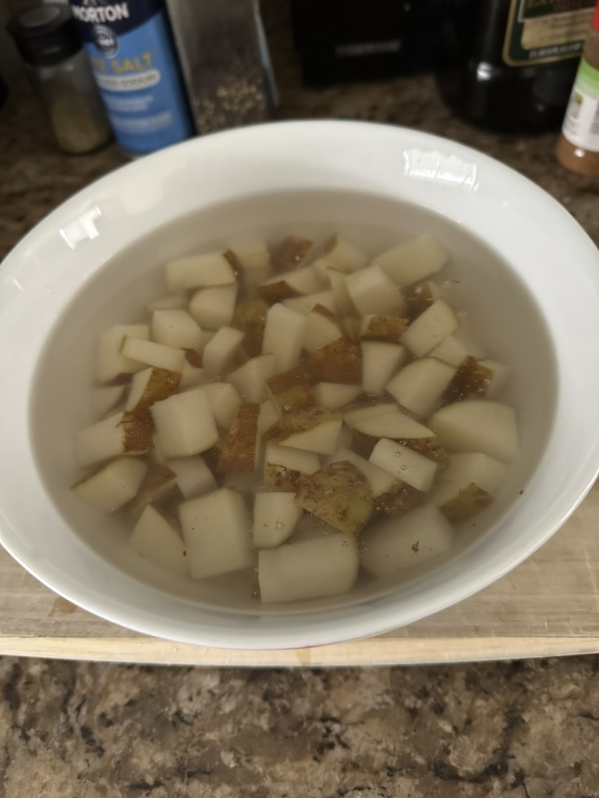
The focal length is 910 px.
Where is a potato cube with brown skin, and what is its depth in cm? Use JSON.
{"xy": [307, 569], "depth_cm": 32.9}
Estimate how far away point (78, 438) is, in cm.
38.8
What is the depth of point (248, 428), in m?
0.372
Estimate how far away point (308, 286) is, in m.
0.435
